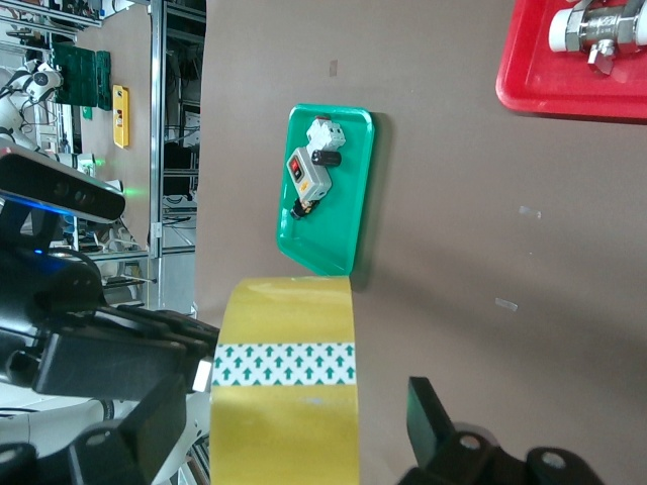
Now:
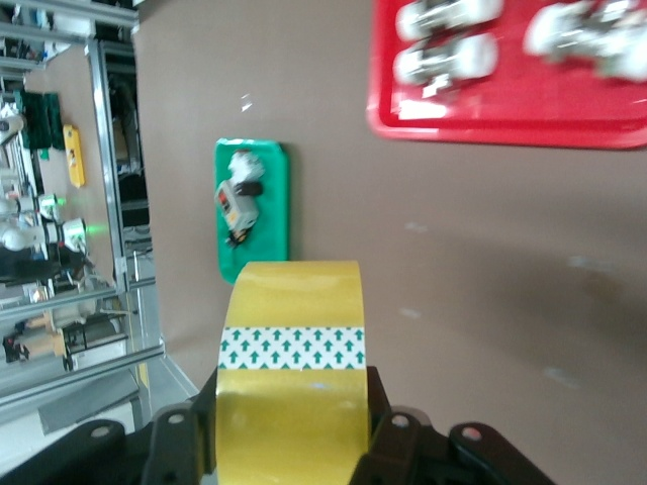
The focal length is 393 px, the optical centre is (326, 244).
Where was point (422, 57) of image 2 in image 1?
[583, 18]
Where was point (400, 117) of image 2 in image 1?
[535, 88]
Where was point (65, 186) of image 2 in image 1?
[106, 147]
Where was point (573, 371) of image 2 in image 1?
out of view
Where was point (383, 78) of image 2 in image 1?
[523, 43]
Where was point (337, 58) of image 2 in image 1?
[457, 23]
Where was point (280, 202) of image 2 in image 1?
[361, 175]
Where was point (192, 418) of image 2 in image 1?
on the gripper
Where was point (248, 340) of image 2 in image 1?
moved
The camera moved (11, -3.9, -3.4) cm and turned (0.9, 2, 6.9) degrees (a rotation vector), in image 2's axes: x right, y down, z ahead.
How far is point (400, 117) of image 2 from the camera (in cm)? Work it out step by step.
Same point in image 1: (535, 88)
Lens distortion: small
With the camera's turn undone = (535, 88) rotated by (-0.9, -2, -6.9) degrees = (497, 75)
Shift in x = 497 - 400 = 97 px
Pixels from centre = 497 - 326 = 171 px
Depth = (focal length · move right - pixels from centre · move ahead) / shift = (393 · 11 - 171 · (-3.4)) / 97 = (4323 - (-581.4)) / 97 = 4904.4 / 97 = 50.6 cm
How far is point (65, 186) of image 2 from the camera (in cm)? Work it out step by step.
Same point in image 1: (106, 147)
Lens distortion: small
With the camera's turn undone = (106, 147) rotated by (-0.9, -2, -6.9) degrees = (78, 180)
Shift in x = 78 - 65 = 13 px
Pixels from centre = 78 - 326 = -248 px
Depth = (focal length · move right - pixels from centre · move ahead) / shift = (393 · 11 - (-248) · (-3.4)) / 13 = (4323 - 843.2) / 13 = 3479.8 / 13 = 267.7 cm
